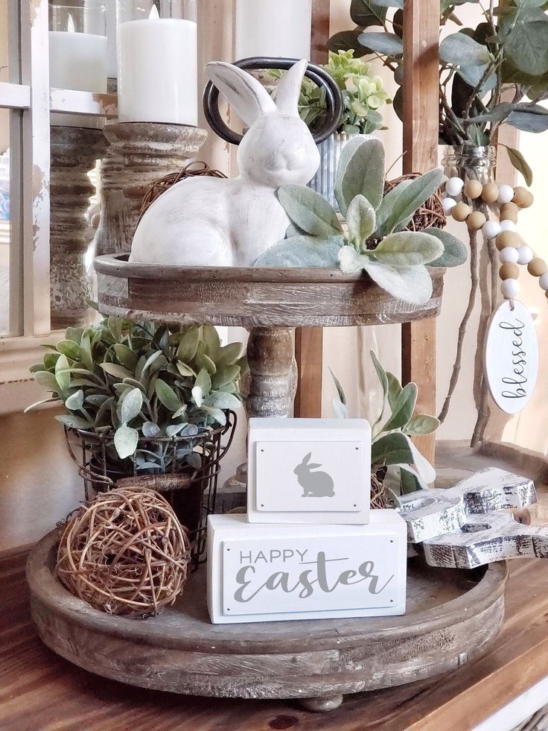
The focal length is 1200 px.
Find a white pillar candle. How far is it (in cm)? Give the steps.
Pixel: (158, 71)
Edges: (155, 7), (159, 121)
Size in pixels = sqrt((159 - 155)**2 + (121 - 7)**2) = 114 px
Real size ~ 11.3 cm
Distance from the camera = focal length * real size / size in pixels = 1200 * 11.3 / 114 = 118.9 cm
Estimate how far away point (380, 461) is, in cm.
109.4
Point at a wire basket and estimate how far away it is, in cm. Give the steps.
Pixel: (161, 471)
Edges: (69, 450), (217, 484)
Size in pixels = sqrt((217 - 69)**2 + (484 - 450)**2) = 152 px
Real size ~ 13.2 cm
Distance from the camera = focal length * real size / size in pixels = 1200 * 13.2 / 152 = 104.2 cm
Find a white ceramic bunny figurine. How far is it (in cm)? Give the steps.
Pixel: (241, 197)
Edges: (180, 264), (305, 60)
Size in pixels = sqrt((305 - 180)**2 + (264 - 60)**2) = 239 px
Real size ~ 18.9 cm
Distance from the camera = focal length * real size / size in pixels = 1200 * 18.9 / 239 = 94.9 cm
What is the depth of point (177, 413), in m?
1.007
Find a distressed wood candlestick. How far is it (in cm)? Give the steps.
Pixel: (71, 219)
Edges: (65, 326), (75, 128)
Size in pixels = sqrt((75 - 65)**2 + (326 - 128)**2) = 198 px
Real size ~ 20.1 cm
Distance from the camera = focal length * real size / size in pixels = 1200 * 20.1 / 198 = 121.8 cm
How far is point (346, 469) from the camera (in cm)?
93.2
